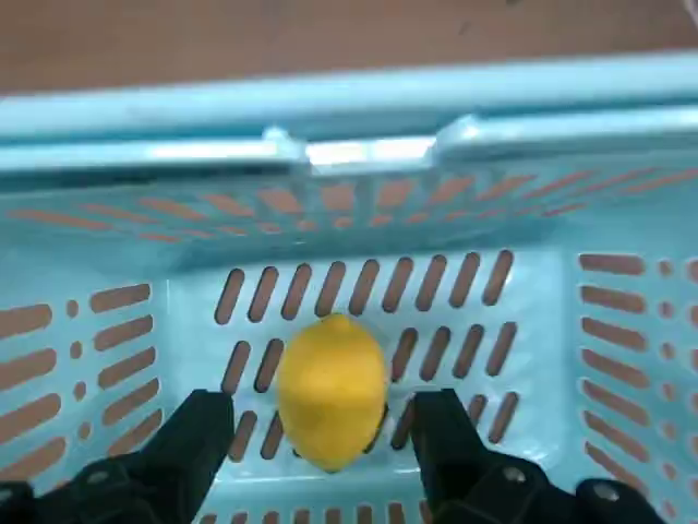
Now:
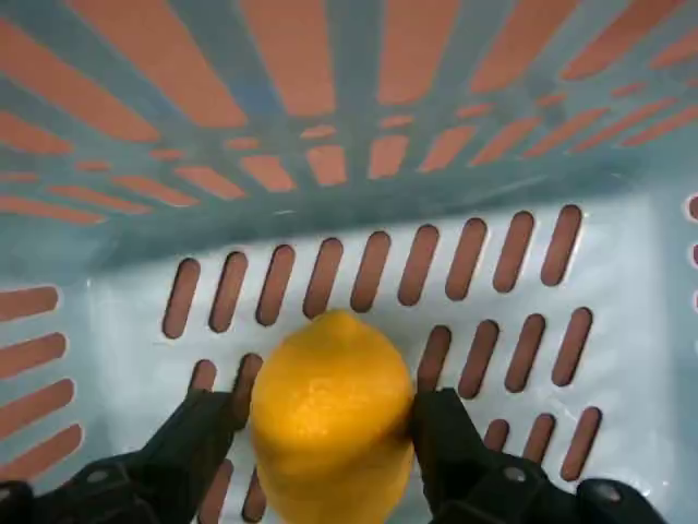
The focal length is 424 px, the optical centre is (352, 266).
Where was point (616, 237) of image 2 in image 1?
[536, 275]
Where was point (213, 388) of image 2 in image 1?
[248, 361]
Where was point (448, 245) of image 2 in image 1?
[419, 272]
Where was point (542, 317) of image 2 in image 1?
[481, 326]
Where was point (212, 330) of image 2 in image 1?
[249, 320]
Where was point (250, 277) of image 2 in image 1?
[279, 285]
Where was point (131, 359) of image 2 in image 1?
[191, 337]
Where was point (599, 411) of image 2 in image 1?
[516, 394]
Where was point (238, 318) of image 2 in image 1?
[268, 313]
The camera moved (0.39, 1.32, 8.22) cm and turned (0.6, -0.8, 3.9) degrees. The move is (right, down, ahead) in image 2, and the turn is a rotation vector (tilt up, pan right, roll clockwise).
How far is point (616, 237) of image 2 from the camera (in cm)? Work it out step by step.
Same point in image 1: (536, 275)
Lens distortion: small
Corrected for the turn = (536, 275) rotated by (-0.6, 0.8, -3.9) degrees = (543, 267)
Disparity in x = 543 - 616 = -73 px
Pixels from centre = 543 - 352 = 191 px
Depth = (focal length * move right - pixels from centre * move ahead) / disparity = (424 * 0.39 - 191 * 8.22) / (-73) = (165.36 - 1570.02) / (-73) = -1404.66 / (-73) = 19.2 cm
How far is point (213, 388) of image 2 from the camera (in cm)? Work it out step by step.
Same point in image 1: (248, 361)
Lens distortion: small
Corrected for the turn = (248, 361) rotated by (-0.6, 0.8, -3.9) degrees = (261, 372)
Disparity in x = 261 - 213 = 48 px
Pixels from centre = 261 - 352 = -91 px
Depth = (focal length * move right - pixels from centre * move ahead) / disparity = (424 * 0.39 - (-91) * 8.22) / 48 = (165.36 - (-748.02)) / 48 = 913.38 / 48 = 19.0 cm
